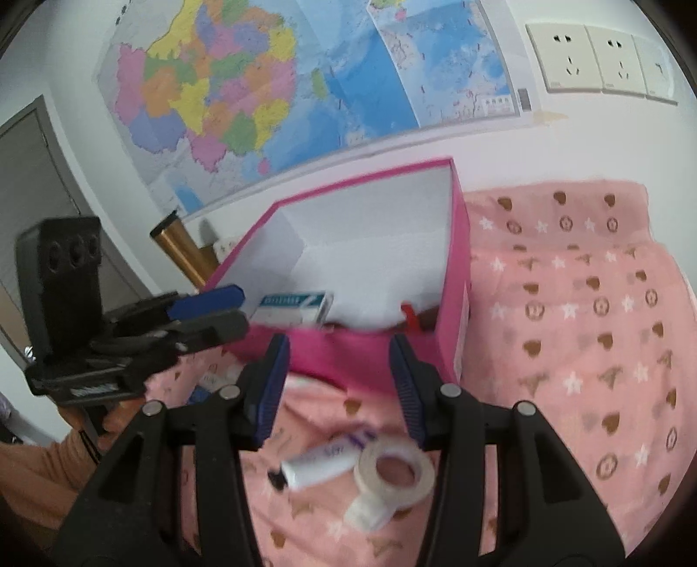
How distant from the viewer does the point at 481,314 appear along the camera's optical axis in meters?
0.235

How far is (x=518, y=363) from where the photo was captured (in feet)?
0.598

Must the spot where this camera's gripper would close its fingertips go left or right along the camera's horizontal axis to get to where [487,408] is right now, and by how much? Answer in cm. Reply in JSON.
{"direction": "right", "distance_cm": 4.5}

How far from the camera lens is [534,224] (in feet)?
0.885

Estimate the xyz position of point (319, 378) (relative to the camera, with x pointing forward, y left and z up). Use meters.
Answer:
(0.246, 0.018, -0.102)

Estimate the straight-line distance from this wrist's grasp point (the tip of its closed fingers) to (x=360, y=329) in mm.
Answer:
166

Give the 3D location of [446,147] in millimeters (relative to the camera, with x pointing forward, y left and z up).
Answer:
(295, -138, 160)

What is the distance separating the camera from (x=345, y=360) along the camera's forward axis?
0.189 meters

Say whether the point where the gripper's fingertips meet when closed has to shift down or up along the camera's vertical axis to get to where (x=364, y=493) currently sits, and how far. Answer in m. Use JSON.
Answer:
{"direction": "down", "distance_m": 0.113}

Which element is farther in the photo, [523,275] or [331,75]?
[331,75]

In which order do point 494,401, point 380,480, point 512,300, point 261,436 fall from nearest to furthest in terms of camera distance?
point 261,436, point 380,480, point 494,401, point 512,300

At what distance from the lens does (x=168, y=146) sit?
0.493 meters

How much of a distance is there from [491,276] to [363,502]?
0.832ft

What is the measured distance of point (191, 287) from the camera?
105.5 cm

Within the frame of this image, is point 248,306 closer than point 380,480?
No

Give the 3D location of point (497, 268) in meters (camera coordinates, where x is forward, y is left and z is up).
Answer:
(0.270, -0.184, 0.005)

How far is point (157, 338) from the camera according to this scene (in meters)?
0.110

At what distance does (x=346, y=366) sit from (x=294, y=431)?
0.296ft

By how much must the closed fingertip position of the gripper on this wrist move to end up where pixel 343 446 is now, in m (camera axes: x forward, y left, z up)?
(0.039, -0.003, -0.092)

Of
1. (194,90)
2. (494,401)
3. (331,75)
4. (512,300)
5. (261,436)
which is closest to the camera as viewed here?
(261,436)

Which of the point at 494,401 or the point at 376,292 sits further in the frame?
the point at 376,292

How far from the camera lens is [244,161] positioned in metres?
0.443

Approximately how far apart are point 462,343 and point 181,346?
0.206 m

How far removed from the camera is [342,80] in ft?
0.925

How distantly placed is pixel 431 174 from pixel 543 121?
0.167 m

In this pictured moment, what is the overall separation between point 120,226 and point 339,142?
4.232ft

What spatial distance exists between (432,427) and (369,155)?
354 millimetres
